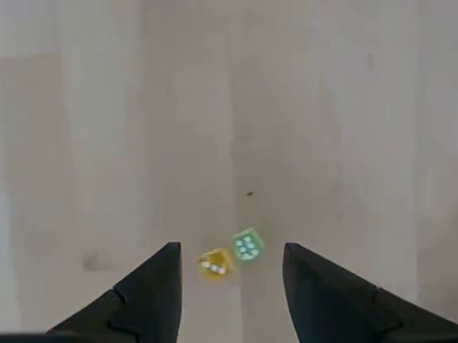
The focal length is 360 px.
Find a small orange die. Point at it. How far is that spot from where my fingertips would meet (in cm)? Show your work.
Where the fingertips would meet: pixel (238, 258), depth ~ 10.9 cm
Small orange die: pixel (216, 261), depth ~ 20.6 cm
Forward = object depth - fingertip depth = 20.6 - 10.9 = 9.7 cm
Right of the fingertips ~ -0.3 cm
Down from the fingertips ~ 1.8 cm
Total distance = sqrt(forward**2 + right**2 + down**2) = sqrt(9.7**2 + (-0.3)**2 + 1.8**2) = 9.9 cm
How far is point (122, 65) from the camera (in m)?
0.204
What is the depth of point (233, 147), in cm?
20.0
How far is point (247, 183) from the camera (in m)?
0.201
